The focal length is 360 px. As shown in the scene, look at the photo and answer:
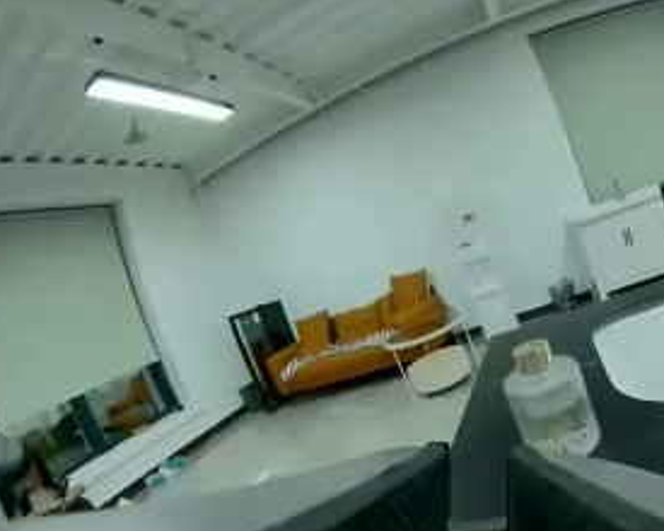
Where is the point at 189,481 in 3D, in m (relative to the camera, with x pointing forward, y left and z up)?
(2.820, 1.237, -1.669)

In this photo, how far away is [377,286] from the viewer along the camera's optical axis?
11.660 feet

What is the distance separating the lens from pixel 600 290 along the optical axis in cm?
210.3

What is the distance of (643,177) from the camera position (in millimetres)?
2199

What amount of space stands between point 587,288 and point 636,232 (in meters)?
0.74

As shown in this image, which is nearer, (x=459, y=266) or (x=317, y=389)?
(x=459, y=266)

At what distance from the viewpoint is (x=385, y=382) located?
317.8cm

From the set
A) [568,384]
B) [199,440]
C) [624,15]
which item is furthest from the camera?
[199,440]

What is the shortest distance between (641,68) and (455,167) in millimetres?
1889

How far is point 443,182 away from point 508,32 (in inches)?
58.37

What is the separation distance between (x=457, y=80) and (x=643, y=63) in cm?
166.9

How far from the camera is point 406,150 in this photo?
3.23 metres

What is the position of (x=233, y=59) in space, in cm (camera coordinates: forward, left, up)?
(266.6, 81.2, 149.8)

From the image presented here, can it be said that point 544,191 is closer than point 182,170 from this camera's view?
Yes

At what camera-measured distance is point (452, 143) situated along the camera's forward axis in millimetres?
2993

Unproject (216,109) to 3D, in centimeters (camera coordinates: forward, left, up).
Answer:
(277.3, 91.2, 113.7)

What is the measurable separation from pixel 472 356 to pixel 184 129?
3390 millimetres

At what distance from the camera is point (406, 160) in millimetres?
3240

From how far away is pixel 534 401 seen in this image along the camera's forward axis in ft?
0.70

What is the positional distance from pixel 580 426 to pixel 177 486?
342.2 cm

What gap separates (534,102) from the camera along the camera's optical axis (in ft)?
8.44

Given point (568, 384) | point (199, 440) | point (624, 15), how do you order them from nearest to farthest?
point (568, 384) → point (624, 15) → point (199, 440)

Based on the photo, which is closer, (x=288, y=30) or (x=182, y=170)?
(x=288, y=30)
